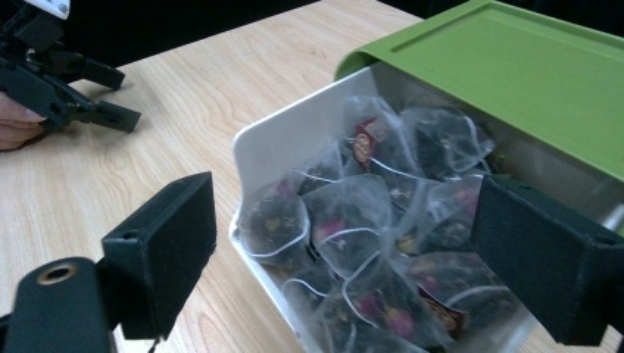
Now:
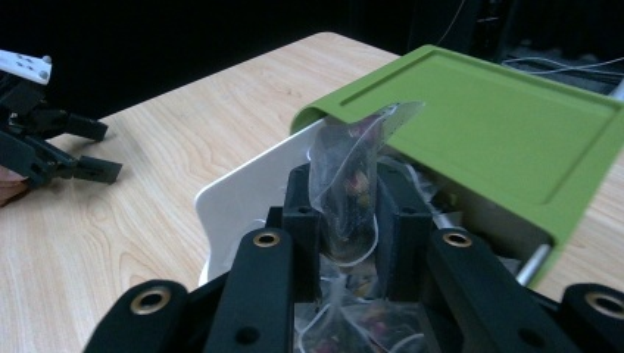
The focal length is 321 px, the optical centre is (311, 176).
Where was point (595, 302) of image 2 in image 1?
on the gripper
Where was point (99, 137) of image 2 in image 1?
[116, 85]
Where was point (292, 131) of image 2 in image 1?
[336, 77]
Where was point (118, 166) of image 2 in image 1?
[137, 115]
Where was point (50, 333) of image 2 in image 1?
hidden
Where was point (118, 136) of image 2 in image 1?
[135, 86]
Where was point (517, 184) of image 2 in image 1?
[593, 140]
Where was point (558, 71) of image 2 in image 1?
hidden
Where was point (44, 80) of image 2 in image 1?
[64, 14]
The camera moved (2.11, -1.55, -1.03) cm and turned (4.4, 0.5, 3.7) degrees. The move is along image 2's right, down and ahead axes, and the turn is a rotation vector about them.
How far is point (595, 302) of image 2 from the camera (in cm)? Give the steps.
In image 1: it moves with the camera, so can't triangulate
Estimated depth ≈ 5.7 cm
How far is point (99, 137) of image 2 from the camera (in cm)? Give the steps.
In image 1: (116, 85)
Lens distortion: small
Corrected for the turn = (116, 85) rotated by (-4.4, -0.5, -3.7) degrees = (111, 123)
Disparity in y = 123 − 137 = -14 px
Pixels from centre = 123 − 176 = -53 px
Depth = (focal length × move down − pixels from centre × move ahead) / disparity = (321 × (-1.55) − (-53) × (-1.03)) / (-14) = (-497.55 − 54.59) / (-14) = -552.14 / (-14) = 39.4 cm
